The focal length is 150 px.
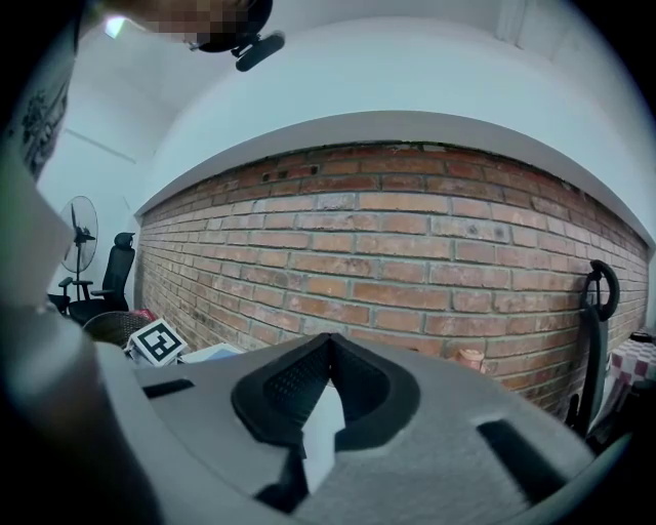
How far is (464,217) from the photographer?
0.300 m

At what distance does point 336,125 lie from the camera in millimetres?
318

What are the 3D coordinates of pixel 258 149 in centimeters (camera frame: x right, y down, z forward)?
(-23.1, -36.4, 41.9)

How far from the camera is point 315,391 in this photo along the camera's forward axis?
8.3 cm

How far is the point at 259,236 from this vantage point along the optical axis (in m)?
0.479

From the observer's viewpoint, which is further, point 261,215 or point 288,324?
point 261,215

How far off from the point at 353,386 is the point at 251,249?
50.2cm

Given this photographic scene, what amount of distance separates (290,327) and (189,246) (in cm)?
69.4

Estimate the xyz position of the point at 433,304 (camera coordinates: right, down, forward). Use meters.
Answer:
(0.236, 0.101, 0.306)

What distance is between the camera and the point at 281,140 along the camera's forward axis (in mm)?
385

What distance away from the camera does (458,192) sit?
308 millimetres

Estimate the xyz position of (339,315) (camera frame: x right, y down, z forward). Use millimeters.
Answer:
(26, 138, 371)

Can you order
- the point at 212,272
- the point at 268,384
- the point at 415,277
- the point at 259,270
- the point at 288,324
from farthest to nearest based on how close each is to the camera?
the point at 212,272, the point at 259,270, the point at 288,324, the point at 415,277, the point at 268,384

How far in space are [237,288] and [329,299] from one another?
0.335 metres

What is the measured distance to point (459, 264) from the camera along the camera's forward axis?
29.6 cm

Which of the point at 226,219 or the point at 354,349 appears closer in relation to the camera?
the point at 354,349

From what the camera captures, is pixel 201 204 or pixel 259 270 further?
pixel 201 204

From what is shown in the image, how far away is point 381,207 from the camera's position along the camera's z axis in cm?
37.0

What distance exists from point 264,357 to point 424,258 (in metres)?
0.365

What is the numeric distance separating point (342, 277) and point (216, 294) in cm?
49.8

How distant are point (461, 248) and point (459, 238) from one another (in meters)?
0.025

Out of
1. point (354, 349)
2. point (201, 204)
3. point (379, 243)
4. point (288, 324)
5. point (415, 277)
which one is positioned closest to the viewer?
point (354, 349)

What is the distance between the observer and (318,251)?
412mm
